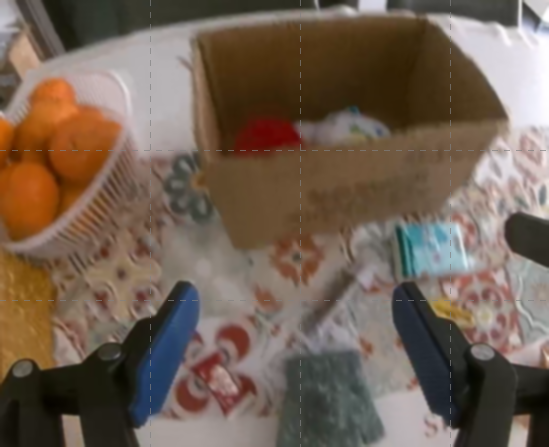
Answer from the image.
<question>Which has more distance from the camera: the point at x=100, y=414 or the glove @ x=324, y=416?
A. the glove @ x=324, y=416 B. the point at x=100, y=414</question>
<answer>A</answer>
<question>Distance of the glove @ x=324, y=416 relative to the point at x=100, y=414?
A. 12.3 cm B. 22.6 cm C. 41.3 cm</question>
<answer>B</answer>
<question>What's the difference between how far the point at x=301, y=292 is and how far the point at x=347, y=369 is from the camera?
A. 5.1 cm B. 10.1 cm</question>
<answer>A</answer>
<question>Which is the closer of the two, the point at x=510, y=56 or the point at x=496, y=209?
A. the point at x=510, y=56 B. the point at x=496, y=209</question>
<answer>B</answer>
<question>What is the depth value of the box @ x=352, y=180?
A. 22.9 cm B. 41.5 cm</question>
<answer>A</answer>
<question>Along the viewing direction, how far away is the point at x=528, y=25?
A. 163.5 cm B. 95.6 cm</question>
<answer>A</answer>
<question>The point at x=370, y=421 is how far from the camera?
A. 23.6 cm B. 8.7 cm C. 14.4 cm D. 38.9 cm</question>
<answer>A</answer>
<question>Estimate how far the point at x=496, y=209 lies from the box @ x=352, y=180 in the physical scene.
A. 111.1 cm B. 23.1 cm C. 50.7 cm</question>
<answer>B</answer>
